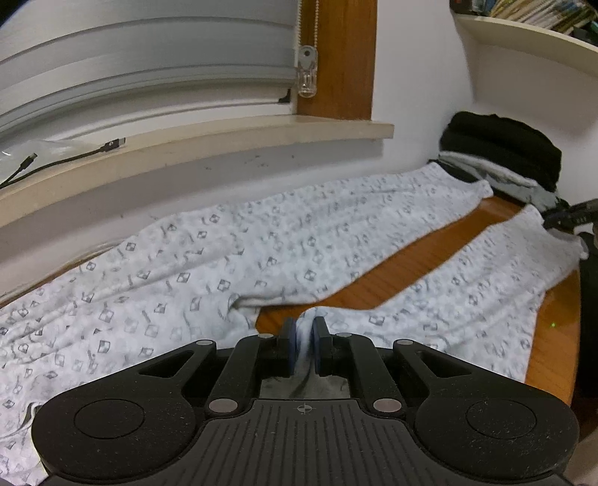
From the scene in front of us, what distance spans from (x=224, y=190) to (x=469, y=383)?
13.59 inches

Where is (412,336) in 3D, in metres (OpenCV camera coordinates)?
(0.075, 0.057, 0.181)

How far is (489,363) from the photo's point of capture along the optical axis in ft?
0.506

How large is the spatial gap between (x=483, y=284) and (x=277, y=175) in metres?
0.304

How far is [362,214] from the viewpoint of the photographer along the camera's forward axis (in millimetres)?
353

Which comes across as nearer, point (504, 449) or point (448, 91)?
point (504, 449)

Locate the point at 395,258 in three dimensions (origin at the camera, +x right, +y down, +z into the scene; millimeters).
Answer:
(93, 4, 279)

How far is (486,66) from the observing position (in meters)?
0.626

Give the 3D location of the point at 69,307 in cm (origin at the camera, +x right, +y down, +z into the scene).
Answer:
(-20.9, 4.6, 17.9)

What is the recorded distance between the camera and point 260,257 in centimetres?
26.0

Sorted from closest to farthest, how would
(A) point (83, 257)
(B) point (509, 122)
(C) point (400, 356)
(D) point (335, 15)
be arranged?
(C) point (400, 356) < (A) point (83, 257) < (D) point (335, 15) < (B) point (509, 122)

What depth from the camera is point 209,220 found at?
309 mm

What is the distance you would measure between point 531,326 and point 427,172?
0.489 m

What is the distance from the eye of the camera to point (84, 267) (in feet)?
0.749

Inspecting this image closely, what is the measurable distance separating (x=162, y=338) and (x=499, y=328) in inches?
10.04

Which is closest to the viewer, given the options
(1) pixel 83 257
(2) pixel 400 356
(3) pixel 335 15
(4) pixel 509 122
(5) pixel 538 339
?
(2) pixel 400 356

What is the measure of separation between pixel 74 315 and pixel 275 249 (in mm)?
202

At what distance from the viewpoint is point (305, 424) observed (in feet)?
0.176

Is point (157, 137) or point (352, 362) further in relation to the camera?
point (157, 137)

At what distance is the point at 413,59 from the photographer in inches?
17.78

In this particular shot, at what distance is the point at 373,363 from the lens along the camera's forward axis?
3.16 inches

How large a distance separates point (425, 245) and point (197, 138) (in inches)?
10.97

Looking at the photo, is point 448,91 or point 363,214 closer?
point 363,214
